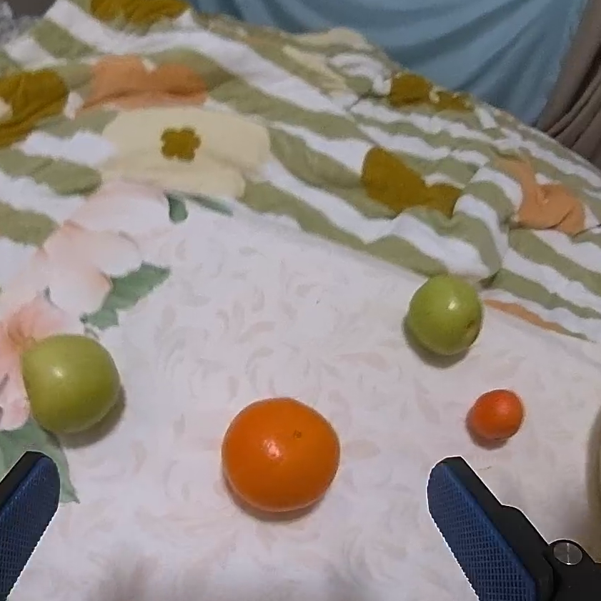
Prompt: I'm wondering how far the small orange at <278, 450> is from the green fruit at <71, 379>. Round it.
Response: 11 centimeters.

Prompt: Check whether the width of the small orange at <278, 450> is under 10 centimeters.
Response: Yep.

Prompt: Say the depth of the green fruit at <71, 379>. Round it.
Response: 21 centimeters.

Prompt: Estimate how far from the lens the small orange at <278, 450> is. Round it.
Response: 20 centimeters.

